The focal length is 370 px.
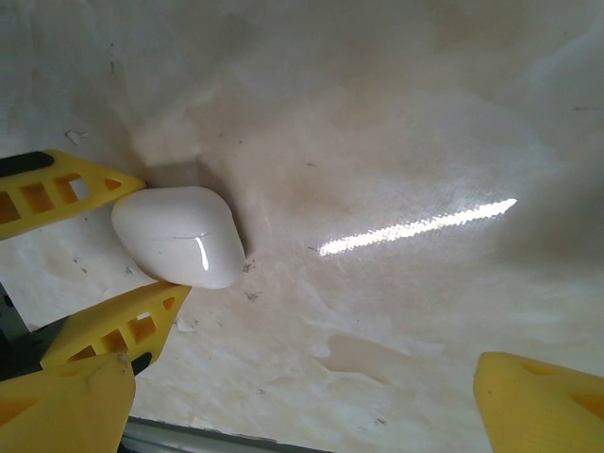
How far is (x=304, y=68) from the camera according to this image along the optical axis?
0.107 metres

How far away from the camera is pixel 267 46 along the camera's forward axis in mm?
108

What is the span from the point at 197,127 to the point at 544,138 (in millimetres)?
109

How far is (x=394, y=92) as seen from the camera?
9.9 centimetres

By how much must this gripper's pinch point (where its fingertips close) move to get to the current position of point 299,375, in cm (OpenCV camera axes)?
(-0.2, 3.9, 9.6)

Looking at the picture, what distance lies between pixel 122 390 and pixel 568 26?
129 millimetres

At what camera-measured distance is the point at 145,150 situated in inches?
6.10

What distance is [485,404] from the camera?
0.089 meters

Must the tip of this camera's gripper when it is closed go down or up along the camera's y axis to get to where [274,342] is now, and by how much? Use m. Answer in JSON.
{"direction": "down", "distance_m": 0.020}

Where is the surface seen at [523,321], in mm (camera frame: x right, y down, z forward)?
(70, 29, 116)

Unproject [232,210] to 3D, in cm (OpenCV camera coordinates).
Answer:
(-2.8, -0.8, 15.0)

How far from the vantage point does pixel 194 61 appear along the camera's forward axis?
12.2 centimetres

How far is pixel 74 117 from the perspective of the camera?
6.51 inches

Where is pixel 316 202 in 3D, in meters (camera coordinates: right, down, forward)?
(0.005, -0.010, 0.129)

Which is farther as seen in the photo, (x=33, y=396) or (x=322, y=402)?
(x=322, y=402)

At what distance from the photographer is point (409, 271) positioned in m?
0.126

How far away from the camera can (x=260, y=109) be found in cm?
12.0

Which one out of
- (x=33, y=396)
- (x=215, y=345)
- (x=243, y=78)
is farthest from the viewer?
(x=215, y=345)

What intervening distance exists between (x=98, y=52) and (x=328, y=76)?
0.309ft

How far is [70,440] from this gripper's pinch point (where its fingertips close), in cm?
5.1

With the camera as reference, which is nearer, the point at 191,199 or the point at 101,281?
the point at 191,199

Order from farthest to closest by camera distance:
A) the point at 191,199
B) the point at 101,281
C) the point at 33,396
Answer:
the point at 101,281
the point at 191,199
the point at 33,396

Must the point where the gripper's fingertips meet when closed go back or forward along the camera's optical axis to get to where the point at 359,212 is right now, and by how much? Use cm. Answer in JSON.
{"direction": "forward", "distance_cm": 3.0}

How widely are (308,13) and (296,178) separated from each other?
0.050 meters

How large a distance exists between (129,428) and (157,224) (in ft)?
1.178

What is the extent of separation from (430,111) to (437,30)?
0.063 ft

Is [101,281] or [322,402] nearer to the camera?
[322,402]
